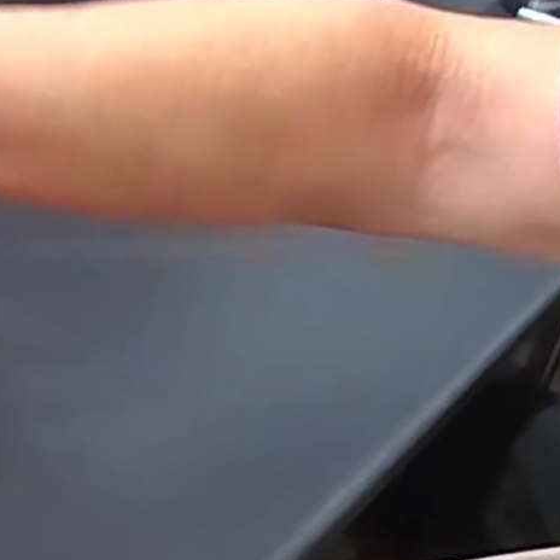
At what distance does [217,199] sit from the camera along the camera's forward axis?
0.29 m

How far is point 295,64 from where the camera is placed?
0.26 meters

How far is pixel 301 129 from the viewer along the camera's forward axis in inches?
10.65

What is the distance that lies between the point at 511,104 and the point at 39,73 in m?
0.15

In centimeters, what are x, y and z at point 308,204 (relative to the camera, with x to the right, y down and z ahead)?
(1.0, -2.8, 29.7)

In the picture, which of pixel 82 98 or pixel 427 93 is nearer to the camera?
pixel 82 98

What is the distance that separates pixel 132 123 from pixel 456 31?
11.7 centimetres

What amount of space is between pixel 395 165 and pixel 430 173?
1.3cm

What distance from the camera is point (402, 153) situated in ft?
0.92

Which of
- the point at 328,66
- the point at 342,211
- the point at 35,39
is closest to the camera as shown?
the point at 35,39

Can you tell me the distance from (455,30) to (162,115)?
0.351 ft

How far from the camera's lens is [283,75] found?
10.25 inches

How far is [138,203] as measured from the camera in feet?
0.91

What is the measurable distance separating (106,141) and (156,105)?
2.0 centimetres

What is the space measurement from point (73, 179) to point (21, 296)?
24.6cm

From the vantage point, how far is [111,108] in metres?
0.25

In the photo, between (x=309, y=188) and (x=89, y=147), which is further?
(x=309, y=188)

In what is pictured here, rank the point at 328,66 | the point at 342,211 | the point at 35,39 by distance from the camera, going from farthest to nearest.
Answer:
the point at 342,211 → the point at 328,66 → the point at 35,39

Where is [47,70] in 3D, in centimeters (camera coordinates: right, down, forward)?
(-7.1, -6.4, 24.1)

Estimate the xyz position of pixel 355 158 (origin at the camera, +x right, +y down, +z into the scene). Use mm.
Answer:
(26, -42, 281)

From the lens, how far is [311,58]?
264 mm

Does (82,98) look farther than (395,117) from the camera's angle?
No

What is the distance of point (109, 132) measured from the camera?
0.26m
